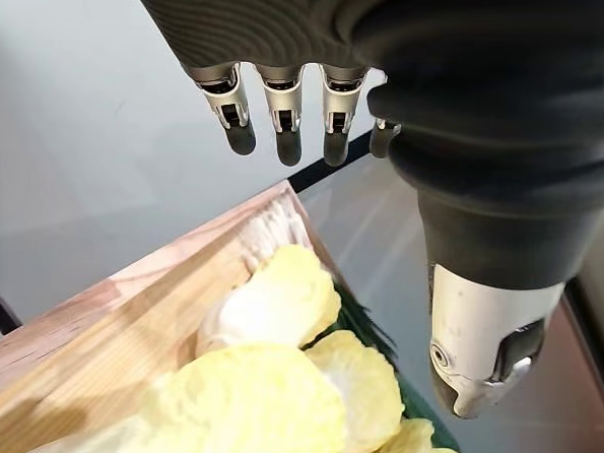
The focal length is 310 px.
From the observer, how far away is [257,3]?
7.1cm

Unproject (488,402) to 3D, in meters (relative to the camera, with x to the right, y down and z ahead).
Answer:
(0.065, 0.062, 0.103)

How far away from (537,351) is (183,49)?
0.14 metres

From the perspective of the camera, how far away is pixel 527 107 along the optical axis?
0.05 meters

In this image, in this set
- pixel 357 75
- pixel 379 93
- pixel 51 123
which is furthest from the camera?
pixel 51 123

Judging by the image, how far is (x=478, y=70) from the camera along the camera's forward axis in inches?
1.97

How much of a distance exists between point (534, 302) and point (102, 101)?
0.63m

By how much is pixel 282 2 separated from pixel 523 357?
0.379 feet

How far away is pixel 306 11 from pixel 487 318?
0.09 meters

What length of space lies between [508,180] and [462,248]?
0.081 feet

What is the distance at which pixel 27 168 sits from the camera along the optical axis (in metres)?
0.53

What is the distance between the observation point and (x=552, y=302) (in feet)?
0.26

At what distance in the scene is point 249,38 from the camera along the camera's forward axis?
8.3cm

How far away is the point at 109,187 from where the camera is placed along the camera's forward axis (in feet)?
1.82

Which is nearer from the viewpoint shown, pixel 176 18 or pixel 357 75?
pixel 176 18

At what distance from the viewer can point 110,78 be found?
1.705 ft

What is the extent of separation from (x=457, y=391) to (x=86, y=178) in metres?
0.62

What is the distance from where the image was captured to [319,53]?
0.282ft

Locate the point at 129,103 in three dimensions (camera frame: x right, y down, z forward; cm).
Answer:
(-27.8, -19.9, 52.7)

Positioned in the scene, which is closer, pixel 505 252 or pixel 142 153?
pixel 505 252

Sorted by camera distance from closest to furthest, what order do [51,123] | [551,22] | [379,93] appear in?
1. [551,22]
2. [379,93]
3. [51,123]

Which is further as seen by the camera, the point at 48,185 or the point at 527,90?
the point at 48,185

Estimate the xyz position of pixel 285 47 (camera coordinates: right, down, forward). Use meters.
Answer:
(-0.004, -0.047, 0.084)
